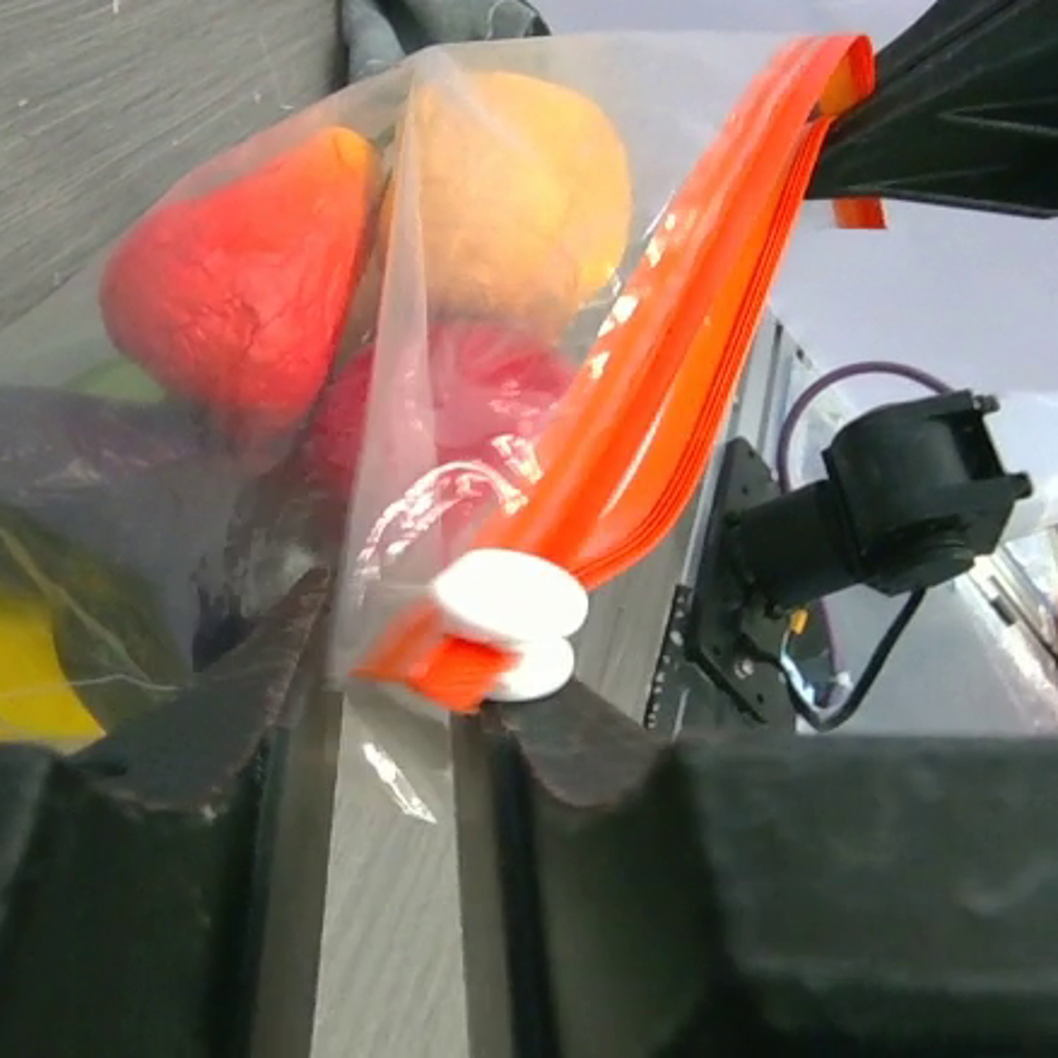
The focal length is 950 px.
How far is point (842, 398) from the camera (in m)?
0.82
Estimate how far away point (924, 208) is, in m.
0.71
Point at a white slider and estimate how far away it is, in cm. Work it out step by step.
Position in the image: (514, 601)
Edge pixels: (478, 551), (563, 682)
Size in pixels = sqrt((563 - 478)^2 + (682 - 551)^2) = 156 px
Real size: about 1.7 cm
Depth = focal length * real size / size in pixels = 950 * 1.7 / 156 = 10.4 cm
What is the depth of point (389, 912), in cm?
31.1
